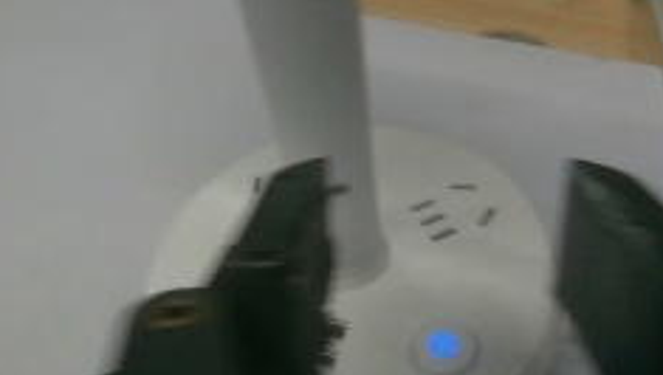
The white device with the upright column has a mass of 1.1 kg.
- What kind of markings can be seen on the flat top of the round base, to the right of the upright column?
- There are several short, dark, slot-like marks, some parallel and others set at different angles.
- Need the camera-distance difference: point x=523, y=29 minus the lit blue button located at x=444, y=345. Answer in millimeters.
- 178 millimetres behind.
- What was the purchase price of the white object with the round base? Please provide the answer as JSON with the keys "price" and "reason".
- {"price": null, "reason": "The purchase price cannot be determined from the photo."}
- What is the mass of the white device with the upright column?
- The mass of the white device is 1.1 kg.
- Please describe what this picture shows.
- The picture shows a white device with a round base, an upright column, dark slots and a glowing blue button, standing on a pale surface with dark gripper fingers in the foreground.
